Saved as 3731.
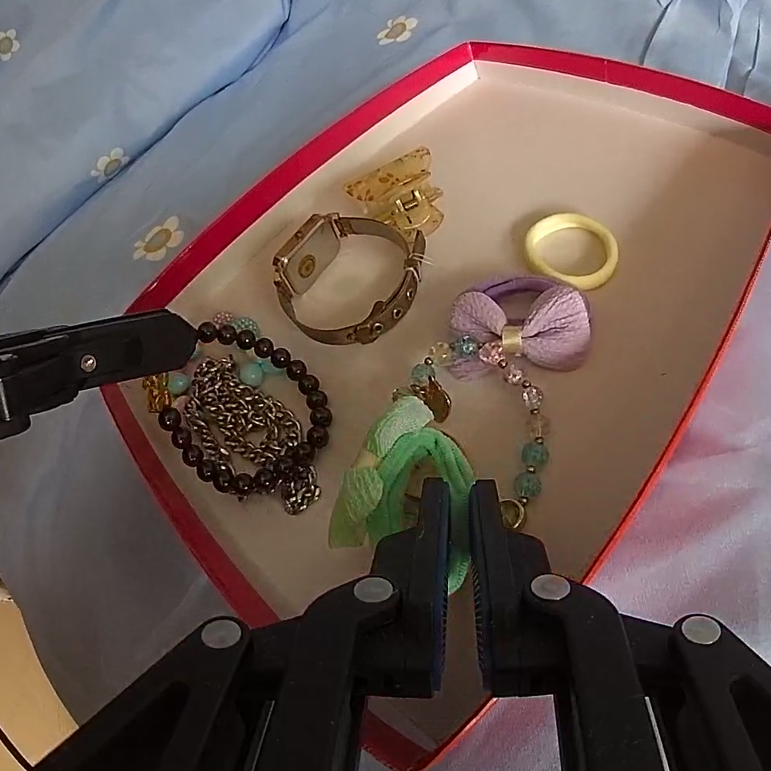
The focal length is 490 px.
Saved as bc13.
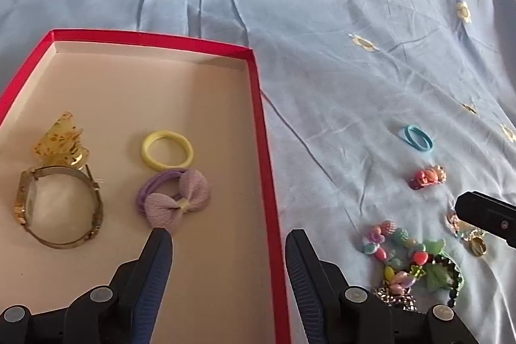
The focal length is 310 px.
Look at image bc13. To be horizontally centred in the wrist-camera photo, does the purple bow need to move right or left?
right

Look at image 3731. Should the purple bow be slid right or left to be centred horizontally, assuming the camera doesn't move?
left

